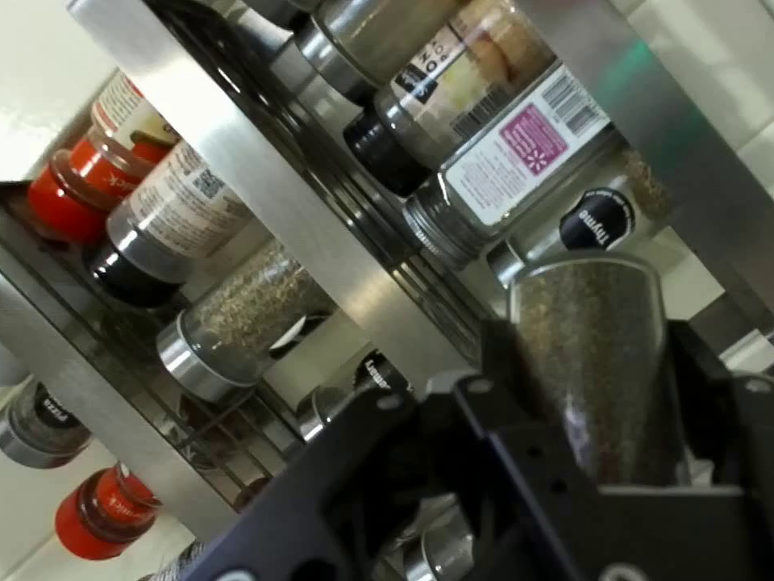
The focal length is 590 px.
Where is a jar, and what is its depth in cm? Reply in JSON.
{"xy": [251, 319], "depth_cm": 24.2}
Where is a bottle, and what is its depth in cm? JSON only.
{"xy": [484, 57], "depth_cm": 24.5}
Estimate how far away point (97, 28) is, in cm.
22.1
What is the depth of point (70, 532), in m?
0.318
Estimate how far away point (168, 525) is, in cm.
35.5
